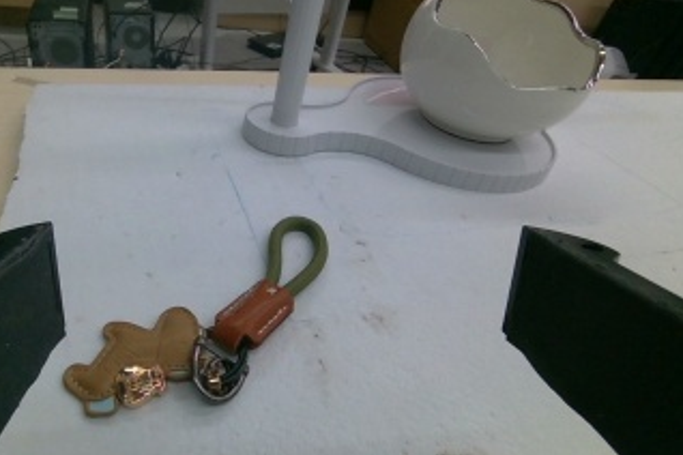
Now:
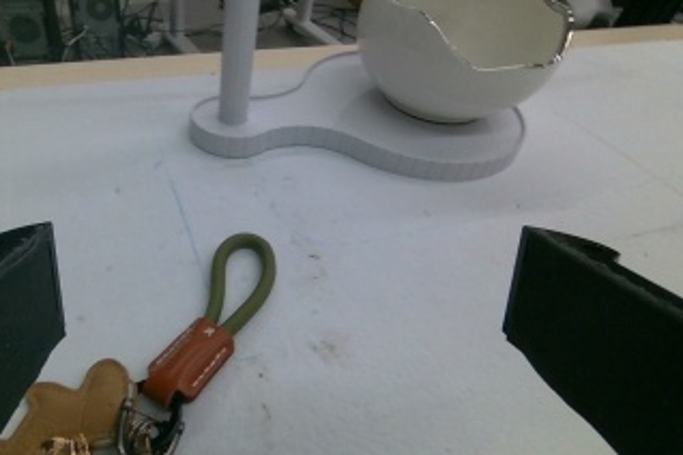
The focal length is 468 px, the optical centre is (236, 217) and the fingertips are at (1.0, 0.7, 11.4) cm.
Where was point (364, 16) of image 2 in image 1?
[409, 40]
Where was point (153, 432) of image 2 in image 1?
[221, 370]
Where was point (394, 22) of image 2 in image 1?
[438, 44]
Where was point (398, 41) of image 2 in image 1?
[441, 62]
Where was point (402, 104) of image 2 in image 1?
[440, 121]
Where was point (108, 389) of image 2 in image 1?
[180, 331]
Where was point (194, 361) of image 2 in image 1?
[258, 314]
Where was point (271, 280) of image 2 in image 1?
[324, 257]
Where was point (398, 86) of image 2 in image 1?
[437, 104]
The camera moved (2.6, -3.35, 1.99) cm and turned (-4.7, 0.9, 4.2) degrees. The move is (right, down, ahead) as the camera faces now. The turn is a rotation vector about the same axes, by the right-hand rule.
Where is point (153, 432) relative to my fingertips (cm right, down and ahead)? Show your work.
Same point in image 1: (221, 370)
Lens distortion: small
Corrected for the turn = (221, 370) rotated by (4.7, -0.9, -4.2) degrees = (224, 330)
Parallax in y = 330 - 432 = -102 px
Pixels from centre = 330 - 217 = 113 px
Depth = (focal length * move down - pixels from centre * move ahead) / parallax = (468 * (-3.35) - 113 * 1.99) / (-102) = (-1567.8 - 224.87) / (-102) = -1792.67 / (-102) = 17.6 cm
Right of the camera = (x - centre x) * depth / focal length = (153 - 236) * 17.6 / 468 = -3.1 cm
Down from the camera = (y - centre y) * depth / focal length = (432 - 217) * 17.6 / 468 = 8.1 cm
From the fingertips = (right, down, depth) - fingertips = (-3.1, 8.1, 17.6) - (1.0, 0.7, 11.4) = (-4.1, 7.4, 6.2) cm
Would closing now pinch that exact spot? no
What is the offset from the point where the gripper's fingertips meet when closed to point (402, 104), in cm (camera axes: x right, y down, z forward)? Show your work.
Same point in image 1: (440, 121)
Lens distortion: small
Corrected for the turn = (440, 121) rotated by (4.7, -0.9, -4.2) degrees = (427, 66)
Parallax in y = 66 - 104 = -38 px
Pixels from centre = 66 - 217 = -151 px
Depth = (focal length * move down - pixels from centre * move ahead) / parallax = (468 * (-3.35) - (-151) * 1.99) / (-38) = (-1567.8 - (-300.49)) / (-38) = -1267.31 / (-38) = 33.4 cm
Right of the camera = (x - centre x) * depth / focal length = (402 - 236) * 33.4 / 468 = 11.8 cm
Down from the camera = (y - centre y) * depth / focal length = (104 - 217) * 33.4 / 468 = -8.1 cm
From the fingertips = (right, down, depth) - fingertips = (11.8, -8.1, 33.4) - (1.0, 0.7, 11.4) = (10.8, -8.8, 22.0) cm
Would closing now pinch that exact spot? no
